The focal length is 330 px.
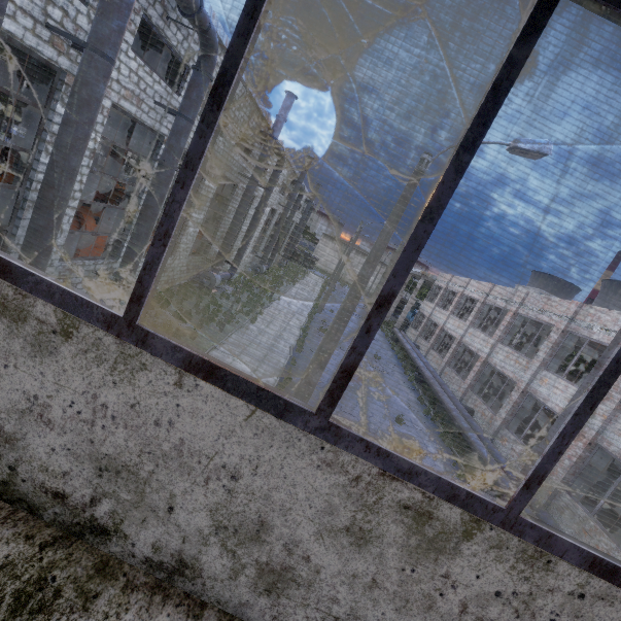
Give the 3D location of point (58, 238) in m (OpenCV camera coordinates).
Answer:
(-7.58, -2.18, 9.97)

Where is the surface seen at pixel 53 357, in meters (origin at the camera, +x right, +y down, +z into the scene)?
(-0.88, 0.16, 1.14)

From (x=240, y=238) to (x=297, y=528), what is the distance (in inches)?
1076

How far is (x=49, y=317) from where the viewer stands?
1116 mm

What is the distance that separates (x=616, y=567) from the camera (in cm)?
111

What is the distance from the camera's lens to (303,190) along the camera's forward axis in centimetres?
3537

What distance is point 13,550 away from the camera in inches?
45.3

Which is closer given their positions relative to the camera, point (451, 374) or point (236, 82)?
point (236, 82)

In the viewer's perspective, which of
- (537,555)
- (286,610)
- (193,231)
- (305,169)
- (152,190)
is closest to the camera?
(537,555)

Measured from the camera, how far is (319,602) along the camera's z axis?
1227mm

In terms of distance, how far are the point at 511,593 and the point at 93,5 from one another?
39.0 ft

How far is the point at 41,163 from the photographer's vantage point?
27.4 feet

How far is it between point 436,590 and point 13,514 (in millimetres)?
1554

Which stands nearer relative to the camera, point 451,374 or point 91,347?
point 91,347

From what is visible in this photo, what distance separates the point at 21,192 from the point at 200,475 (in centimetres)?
1063

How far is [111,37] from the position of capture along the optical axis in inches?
279

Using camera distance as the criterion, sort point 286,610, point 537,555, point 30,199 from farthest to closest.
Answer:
point 30,199 > point 286,610 > point 537,555

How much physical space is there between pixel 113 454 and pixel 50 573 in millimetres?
415

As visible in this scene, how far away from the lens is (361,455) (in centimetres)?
111

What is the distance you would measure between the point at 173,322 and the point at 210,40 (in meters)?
10.3

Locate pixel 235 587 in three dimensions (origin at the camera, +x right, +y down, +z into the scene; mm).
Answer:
(-277, 1024, 1247)

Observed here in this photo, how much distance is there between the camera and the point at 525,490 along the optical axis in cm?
109

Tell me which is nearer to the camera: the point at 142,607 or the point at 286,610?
the point at 142,607
